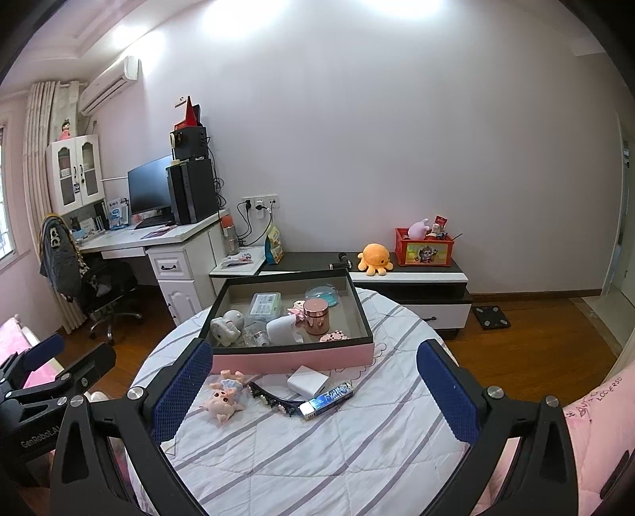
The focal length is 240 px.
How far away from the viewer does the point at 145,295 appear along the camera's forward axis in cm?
201.7

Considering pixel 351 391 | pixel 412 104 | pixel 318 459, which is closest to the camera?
pixel 318 459

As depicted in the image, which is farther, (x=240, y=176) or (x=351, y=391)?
(x=240, y=176)

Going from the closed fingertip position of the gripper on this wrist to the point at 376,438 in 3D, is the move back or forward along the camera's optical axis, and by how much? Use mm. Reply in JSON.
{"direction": "forward", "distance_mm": 117}

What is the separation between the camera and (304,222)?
1541mm

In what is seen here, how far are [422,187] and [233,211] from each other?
4.063 ft

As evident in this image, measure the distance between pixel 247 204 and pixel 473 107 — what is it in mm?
1639

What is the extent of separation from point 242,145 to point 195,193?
1.440 feet

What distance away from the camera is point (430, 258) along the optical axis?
129.6cm

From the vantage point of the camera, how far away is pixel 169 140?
1.392 m

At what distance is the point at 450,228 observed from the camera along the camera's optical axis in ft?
4.596

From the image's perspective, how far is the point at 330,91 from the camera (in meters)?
1.153

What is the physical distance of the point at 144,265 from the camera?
192.8 centimetres

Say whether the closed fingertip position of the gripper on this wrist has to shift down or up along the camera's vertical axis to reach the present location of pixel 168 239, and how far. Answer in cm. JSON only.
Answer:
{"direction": "up", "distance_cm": 20.8}

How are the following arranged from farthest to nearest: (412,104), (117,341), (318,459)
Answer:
(117,341)
(412,104)
(318,459)

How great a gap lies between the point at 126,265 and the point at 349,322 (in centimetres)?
194.7

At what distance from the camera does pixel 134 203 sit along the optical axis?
1.478m

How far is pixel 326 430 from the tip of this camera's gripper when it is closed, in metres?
0.215

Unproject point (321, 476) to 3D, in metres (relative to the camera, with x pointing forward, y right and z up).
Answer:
(0.206, 0.009, -0.232)

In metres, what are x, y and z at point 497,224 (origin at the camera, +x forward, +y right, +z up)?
(1.313, 1.267, 0.331)

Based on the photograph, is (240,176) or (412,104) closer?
(412,104)

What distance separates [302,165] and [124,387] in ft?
5.796

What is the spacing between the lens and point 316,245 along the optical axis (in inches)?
62.75

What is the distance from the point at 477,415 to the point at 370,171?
1467 mm

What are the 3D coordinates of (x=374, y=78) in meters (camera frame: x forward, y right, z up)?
(1.075, 0.360, 1.142)

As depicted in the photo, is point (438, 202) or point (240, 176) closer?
point (438, 202)

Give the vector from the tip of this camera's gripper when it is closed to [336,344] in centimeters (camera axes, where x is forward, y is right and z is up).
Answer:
(21.4, 3.3, -6.9)
